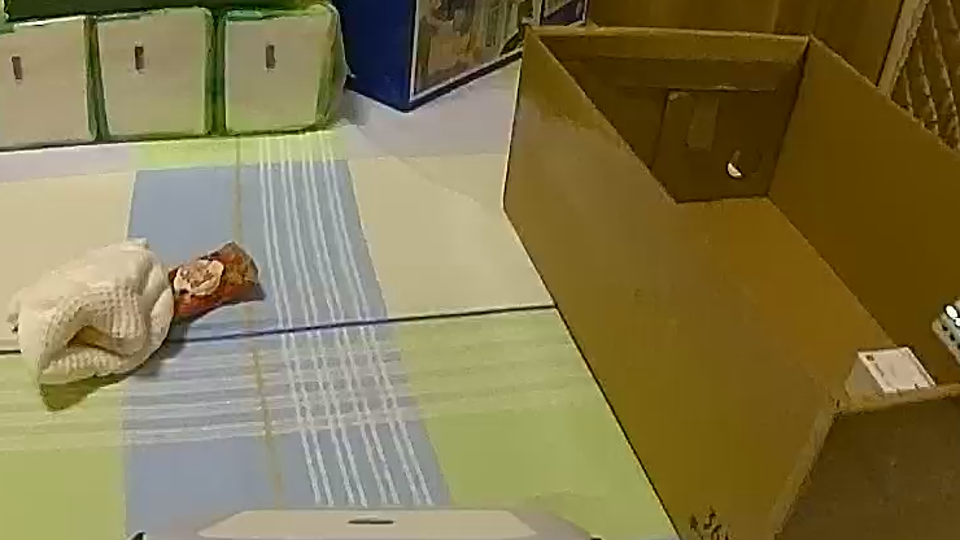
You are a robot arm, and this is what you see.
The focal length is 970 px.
Gust hitting the cardboard box at pixel (x=733, y=220) on its outward-facing side: would it move right or left in the photo?
Left.

From the middle of the image, which direction, left or right, should a sideways sweep go so that it meets the cardboard box at pixel (x=733, y=220) on its way to the border?
Right.

